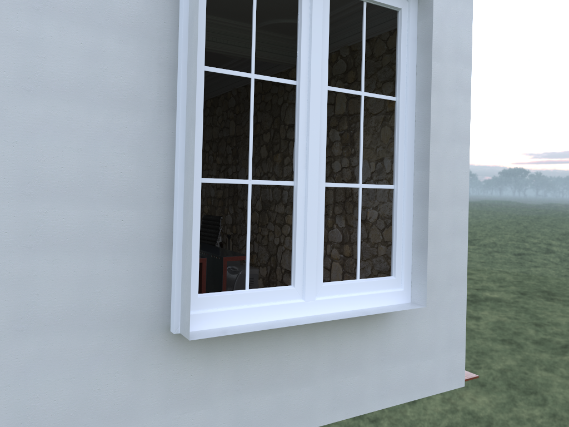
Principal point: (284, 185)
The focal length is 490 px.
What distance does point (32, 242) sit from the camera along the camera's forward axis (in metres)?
2.10

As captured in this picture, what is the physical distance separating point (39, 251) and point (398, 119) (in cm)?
211

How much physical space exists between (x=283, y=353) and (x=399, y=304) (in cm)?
78

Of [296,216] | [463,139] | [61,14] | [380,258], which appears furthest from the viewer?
[380,258]

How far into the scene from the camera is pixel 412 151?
3.08 meters

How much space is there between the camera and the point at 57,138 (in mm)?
2154

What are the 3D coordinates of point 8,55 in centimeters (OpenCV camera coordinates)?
(-115, -54, 206)

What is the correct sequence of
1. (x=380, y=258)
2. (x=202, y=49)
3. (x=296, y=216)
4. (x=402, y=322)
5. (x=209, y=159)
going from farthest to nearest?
(x=209, y=159) → (x=380, y=258) → (x=402, y=322) → (x=296, y=216) → (x=202, y=49)

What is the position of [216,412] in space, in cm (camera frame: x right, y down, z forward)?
(-35, 118, 255)

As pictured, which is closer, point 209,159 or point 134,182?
point 134,182

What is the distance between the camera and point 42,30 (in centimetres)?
212

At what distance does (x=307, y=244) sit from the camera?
2.67 metres

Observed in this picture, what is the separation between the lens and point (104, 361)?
2.26 metres

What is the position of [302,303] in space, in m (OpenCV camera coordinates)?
(0.10, 0.64, 2.66)

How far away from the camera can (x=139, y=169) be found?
234 centimetres

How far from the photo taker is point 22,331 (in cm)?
209

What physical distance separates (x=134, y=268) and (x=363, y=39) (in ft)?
6.00

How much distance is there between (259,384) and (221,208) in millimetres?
4677

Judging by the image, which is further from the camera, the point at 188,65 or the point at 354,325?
the point at 354,325

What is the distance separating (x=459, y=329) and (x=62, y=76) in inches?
119

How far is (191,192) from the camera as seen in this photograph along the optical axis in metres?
2.23

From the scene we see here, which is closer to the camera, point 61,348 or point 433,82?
point 61,348

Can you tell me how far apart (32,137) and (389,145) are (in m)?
2.93
